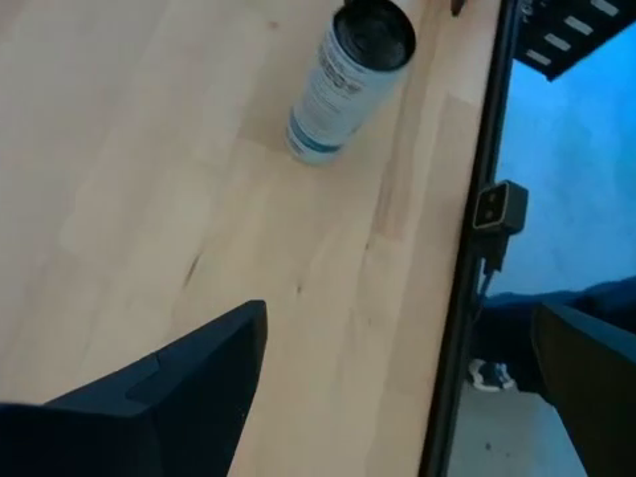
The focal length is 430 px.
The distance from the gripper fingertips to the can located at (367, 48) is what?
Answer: Close to 8.1 inches.
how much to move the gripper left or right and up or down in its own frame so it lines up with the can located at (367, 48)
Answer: Move 0.1 inches left and 3.1 inches up.
